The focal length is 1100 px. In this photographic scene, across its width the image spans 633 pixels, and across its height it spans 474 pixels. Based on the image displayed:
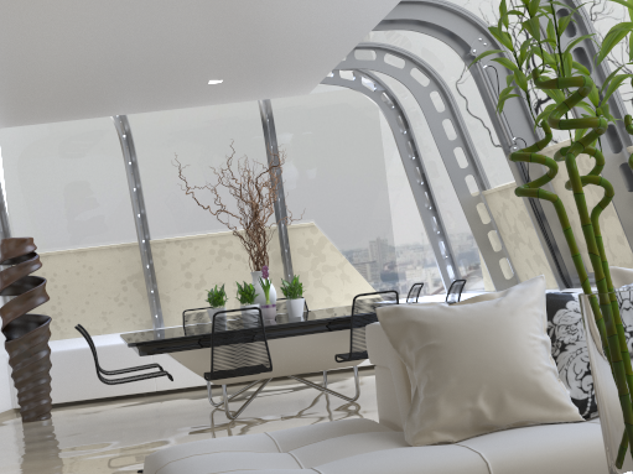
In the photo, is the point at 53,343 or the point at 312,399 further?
the point at 53,343

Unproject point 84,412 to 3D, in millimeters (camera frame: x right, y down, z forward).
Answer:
(-2328, 1783, 11395)

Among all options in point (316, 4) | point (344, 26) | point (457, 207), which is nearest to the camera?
point (316, 4)

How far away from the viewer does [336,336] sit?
8612 mm

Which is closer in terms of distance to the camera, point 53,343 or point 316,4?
point 316,4

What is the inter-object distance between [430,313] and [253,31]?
189 inches

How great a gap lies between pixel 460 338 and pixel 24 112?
7659 mm

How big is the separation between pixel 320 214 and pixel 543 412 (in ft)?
29.9

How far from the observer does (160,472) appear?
12.3ft

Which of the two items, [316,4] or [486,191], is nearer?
[316,4]

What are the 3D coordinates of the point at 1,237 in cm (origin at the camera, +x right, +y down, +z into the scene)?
(-344, 0, 1252)

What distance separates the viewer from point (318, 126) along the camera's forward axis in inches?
483

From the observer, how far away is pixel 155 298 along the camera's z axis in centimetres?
1278

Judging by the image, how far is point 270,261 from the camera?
1260cm

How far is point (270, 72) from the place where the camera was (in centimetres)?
968

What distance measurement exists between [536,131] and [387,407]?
5.34 metres

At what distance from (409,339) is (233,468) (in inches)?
28.8

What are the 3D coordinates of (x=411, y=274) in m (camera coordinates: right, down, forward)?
(1.11, 0.43, 12.69)

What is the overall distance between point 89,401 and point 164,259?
5.97 feet

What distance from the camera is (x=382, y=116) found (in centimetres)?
1223

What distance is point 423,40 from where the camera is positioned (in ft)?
33.1

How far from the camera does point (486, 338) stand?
140 inches

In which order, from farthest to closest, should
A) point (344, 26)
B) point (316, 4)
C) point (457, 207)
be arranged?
point (457, 207)
point (344, 26)
point (316, 4)
